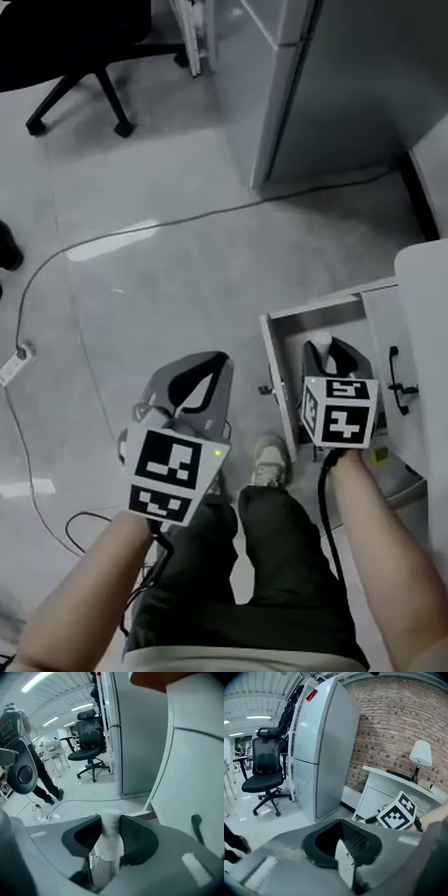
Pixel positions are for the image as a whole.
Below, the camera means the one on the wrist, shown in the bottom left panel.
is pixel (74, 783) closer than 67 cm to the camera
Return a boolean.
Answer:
false
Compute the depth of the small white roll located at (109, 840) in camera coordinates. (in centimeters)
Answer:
9.8 cm
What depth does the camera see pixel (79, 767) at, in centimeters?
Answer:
158.4 cm
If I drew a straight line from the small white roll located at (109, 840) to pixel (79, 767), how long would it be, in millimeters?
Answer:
1789 mm
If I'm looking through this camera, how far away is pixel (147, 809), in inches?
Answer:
8.2 in
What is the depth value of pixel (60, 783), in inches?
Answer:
45.2 in
